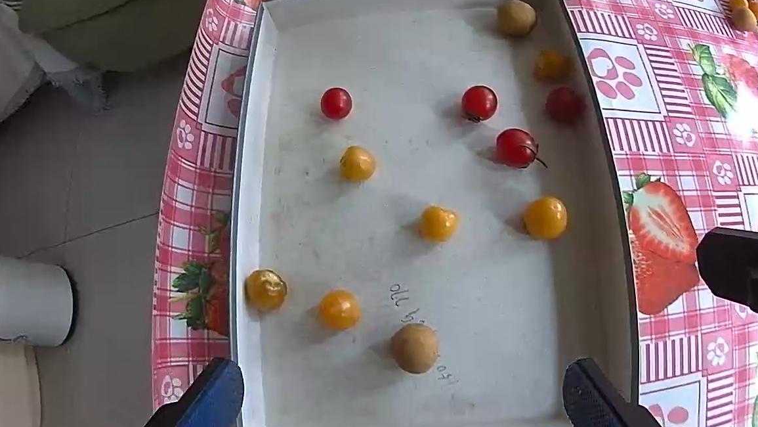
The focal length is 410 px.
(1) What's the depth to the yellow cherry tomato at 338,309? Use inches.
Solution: Roughly 8.3 inches.
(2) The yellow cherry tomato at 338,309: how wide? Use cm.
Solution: Just about 2.3 centimetres.
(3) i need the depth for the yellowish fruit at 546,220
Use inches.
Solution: I'd estimate 8.2 inches.
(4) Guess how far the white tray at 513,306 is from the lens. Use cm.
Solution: Estimated at 21.9 centimetres.
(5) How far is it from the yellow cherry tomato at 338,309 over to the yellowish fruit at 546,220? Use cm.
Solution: Around 12.0 centimetres, point to point.
